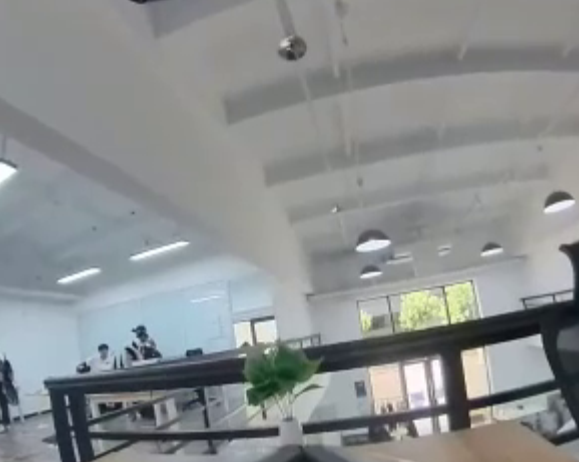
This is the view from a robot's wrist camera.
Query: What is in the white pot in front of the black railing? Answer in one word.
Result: Plant
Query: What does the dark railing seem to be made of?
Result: The dark railing seems to be made of black-painted metal.
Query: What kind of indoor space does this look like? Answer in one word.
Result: Office
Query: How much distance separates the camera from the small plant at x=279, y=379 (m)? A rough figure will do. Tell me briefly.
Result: Roughly 0.5 meters from the viewpoint.
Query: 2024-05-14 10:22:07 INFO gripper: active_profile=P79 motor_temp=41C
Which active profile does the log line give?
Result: The active profile is P79.
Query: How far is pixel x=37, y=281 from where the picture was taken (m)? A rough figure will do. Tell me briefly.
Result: Looks like 4.9 meters.
